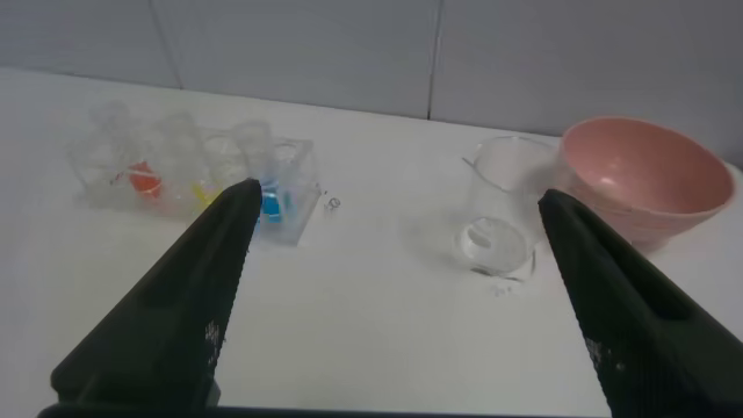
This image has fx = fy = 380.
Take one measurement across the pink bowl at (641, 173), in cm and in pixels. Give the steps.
Real size ≈ 14.7 cm
Edges: (575, 125), (702, 221)
Apparent size = √((702 − 575)² + (221 − 125)²) = 159 px
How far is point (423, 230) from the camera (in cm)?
39.6
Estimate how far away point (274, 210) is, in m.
0.363
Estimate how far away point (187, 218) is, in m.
0.410
